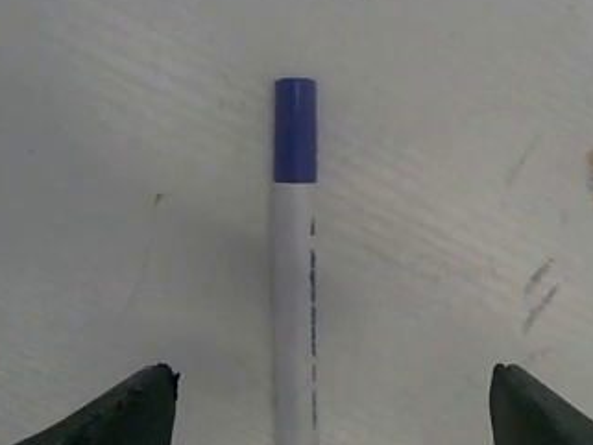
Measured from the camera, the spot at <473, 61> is 22.2 centimetres away.
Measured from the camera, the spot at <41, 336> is 21.9 centimetres away.
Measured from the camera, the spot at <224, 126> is 21.8 centimetres away.
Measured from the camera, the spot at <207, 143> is 21.8 centimetres away.
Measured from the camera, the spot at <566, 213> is 22.8 centimetres away.
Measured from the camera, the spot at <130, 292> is 21.9 centimetres away.
